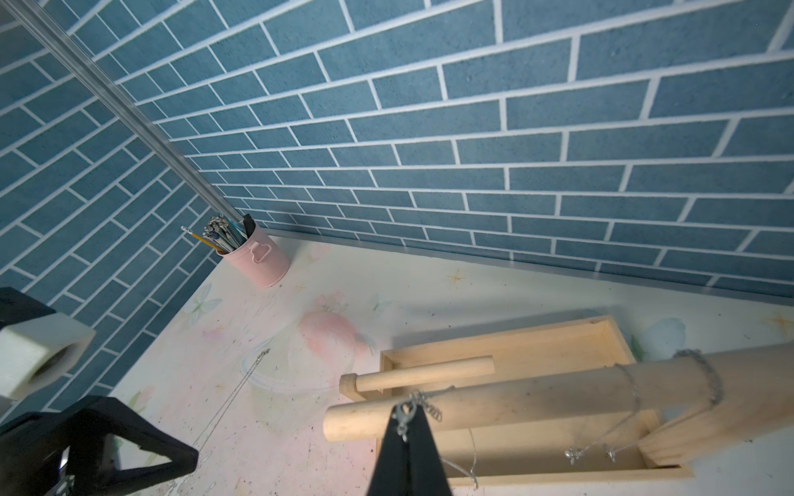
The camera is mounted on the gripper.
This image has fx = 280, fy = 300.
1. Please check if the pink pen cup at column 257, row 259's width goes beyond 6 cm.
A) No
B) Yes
B
